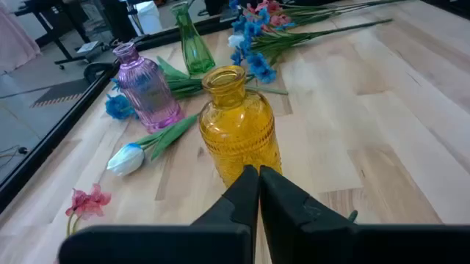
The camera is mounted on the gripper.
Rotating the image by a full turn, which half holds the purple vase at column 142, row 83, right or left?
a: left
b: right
a: left
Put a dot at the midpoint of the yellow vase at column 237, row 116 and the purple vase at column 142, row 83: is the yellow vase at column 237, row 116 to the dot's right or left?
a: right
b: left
a: right
